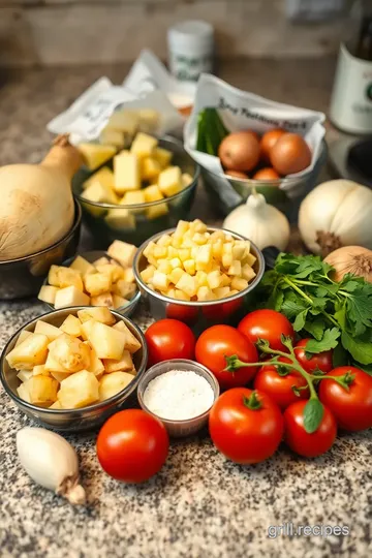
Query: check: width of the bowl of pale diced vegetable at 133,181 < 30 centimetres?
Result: Yep
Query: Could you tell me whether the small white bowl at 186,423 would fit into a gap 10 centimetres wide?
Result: Yep
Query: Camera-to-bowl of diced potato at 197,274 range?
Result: Somewhere near 81.0 centimetres.
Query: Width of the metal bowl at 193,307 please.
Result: About 10.1 centimetres.
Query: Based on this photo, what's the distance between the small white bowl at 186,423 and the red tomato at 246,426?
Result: My estimate is 5.6 centimetres.
